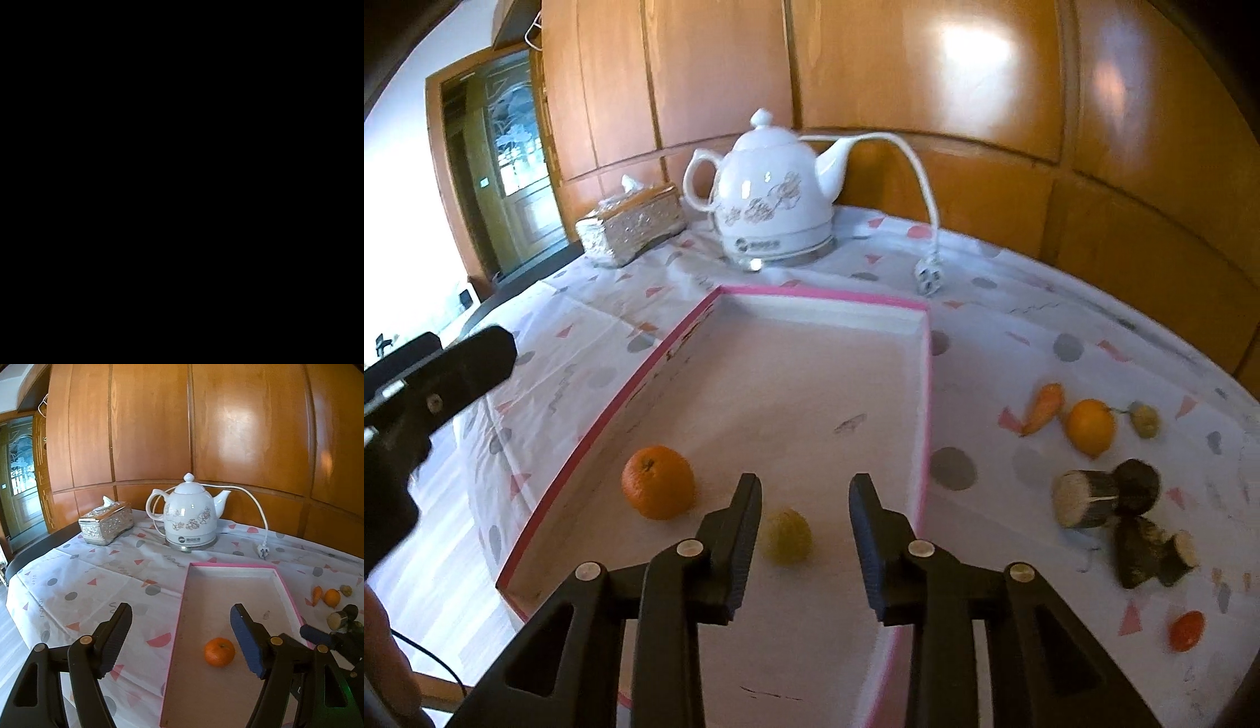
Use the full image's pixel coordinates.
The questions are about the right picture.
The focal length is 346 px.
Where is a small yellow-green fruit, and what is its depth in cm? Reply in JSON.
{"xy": [785, 535], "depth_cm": 14.3}
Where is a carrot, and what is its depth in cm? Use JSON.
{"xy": [1043, 408], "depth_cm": 20.2}
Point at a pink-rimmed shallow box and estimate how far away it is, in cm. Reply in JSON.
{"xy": [824, 297], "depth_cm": 28.2}
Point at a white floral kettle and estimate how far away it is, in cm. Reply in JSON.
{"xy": [776, 194], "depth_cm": 33.3}
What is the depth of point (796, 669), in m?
0.113
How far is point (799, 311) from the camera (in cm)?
29.2
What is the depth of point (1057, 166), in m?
0.259
